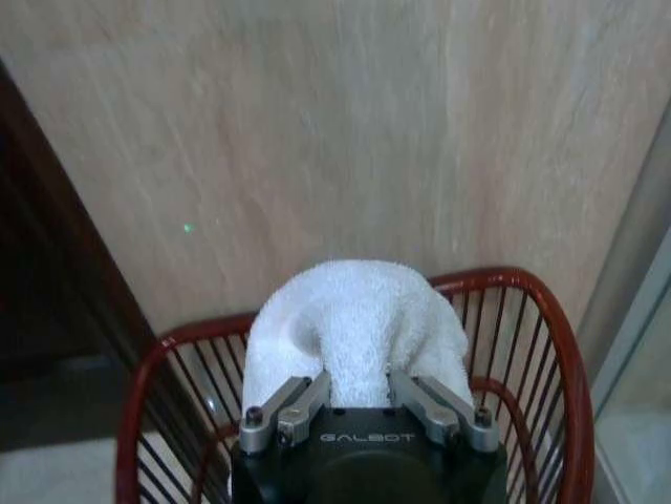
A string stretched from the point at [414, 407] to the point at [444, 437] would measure 0.7 inches.
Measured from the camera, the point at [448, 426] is 4.8 inches away.
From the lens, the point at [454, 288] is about 13.3 inches away.
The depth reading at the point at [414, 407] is 5.5 inches.
